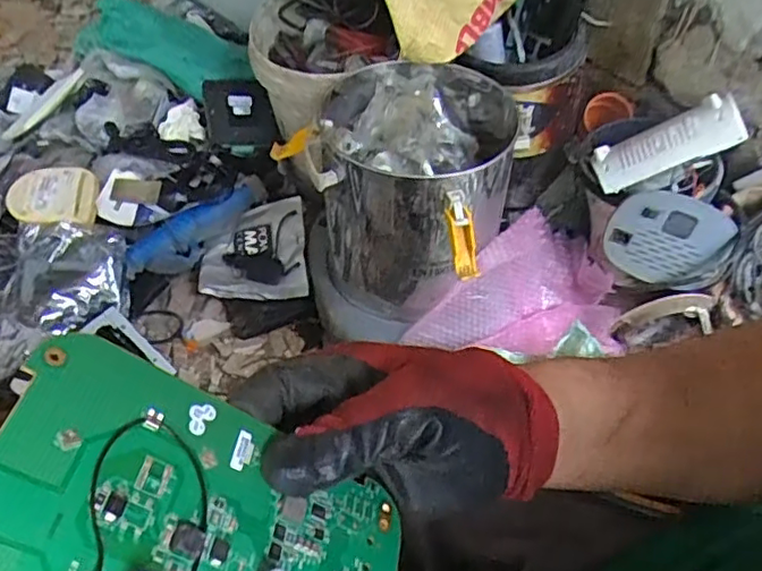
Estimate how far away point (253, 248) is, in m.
1.15
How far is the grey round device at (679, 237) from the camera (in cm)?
103.7
